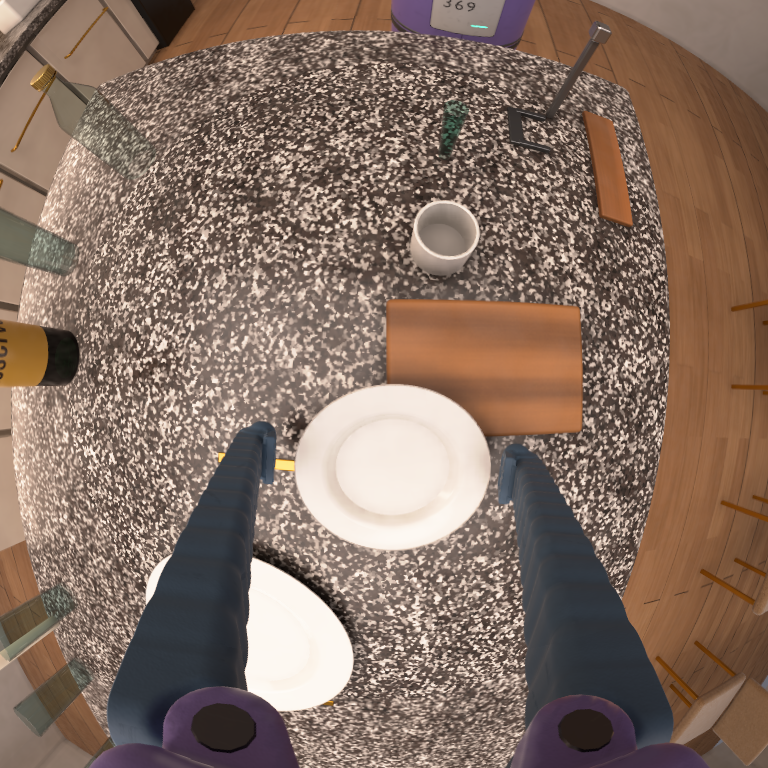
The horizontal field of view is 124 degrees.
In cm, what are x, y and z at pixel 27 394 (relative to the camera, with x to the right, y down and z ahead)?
(-54.7, 1.6, 34.8)

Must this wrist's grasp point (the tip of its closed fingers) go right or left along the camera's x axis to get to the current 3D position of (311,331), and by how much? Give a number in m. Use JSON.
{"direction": "left", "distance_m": 0.076}

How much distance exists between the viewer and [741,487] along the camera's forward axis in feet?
4.062

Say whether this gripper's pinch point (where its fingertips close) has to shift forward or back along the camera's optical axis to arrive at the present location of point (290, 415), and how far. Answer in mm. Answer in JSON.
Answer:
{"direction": "forward", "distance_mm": 49}

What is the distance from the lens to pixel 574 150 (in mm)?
341

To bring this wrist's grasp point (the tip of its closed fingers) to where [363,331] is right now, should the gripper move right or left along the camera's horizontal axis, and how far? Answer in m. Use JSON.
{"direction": "left", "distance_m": 0.024}

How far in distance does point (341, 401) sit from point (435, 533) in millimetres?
167

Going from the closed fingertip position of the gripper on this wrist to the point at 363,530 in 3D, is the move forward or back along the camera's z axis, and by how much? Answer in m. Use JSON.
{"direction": "forward", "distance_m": 0.038}

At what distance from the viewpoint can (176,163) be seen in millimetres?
344

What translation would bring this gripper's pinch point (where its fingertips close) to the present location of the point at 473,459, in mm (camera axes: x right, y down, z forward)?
(77, 2, 11)

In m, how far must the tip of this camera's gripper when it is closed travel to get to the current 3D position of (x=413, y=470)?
0.041

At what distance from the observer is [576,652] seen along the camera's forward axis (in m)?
0.052

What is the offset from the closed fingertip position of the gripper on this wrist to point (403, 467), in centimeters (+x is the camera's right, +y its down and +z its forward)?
(1.4, 1.2, 2.8)

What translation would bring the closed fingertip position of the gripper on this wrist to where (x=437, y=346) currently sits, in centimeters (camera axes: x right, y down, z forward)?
(4.5, -10.0, 2.4)

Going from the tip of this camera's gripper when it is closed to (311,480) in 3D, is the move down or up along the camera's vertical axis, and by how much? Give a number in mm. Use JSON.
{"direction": "down", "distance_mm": 23}

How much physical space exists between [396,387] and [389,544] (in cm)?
16.9

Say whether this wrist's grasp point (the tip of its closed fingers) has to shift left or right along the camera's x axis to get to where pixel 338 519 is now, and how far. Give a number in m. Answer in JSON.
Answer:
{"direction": "left", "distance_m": 0.048}

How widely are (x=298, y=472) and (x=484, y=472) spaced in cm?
17.0

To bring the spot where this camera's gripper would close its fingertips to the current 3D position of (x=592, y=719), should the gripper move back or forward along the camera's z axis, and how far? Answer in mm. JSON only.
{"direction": "back", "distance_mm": 266}

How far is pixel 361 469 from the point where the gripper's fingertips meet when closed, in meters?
0.041
